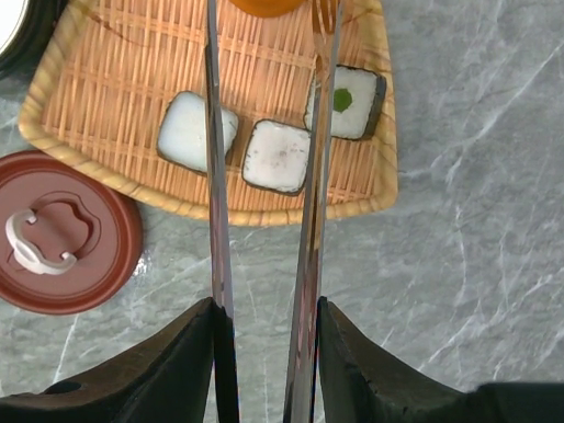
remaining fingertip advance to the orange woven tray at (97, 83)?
6.4 inches

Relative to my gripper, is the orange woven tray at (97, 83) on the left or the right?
left

